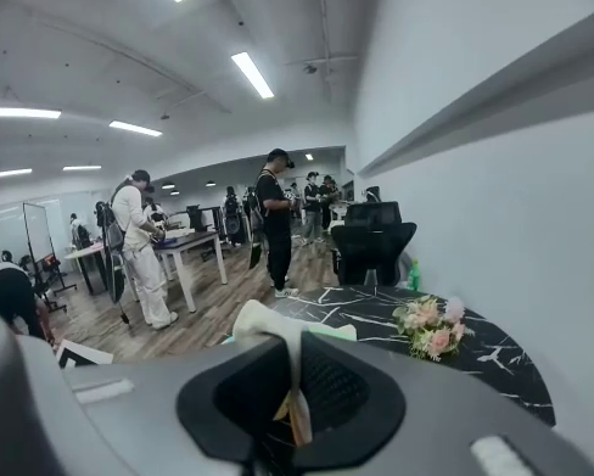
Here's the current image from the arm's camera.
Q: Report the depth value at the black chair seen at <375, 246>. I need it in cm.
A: Its depth is about 111 cm.
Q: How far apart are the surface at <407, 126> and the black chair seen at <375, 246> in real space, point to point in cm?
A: Approximately 91 cm.
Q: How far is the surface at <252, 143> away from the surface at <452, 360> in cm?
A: Roughly 459 cm in a straight line.
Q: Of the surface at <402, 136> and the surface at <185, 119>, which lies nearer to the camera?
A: The surface at <402, 136> sits closer.
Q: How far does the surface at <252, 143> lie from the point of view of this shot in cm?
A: That's 391 cm.
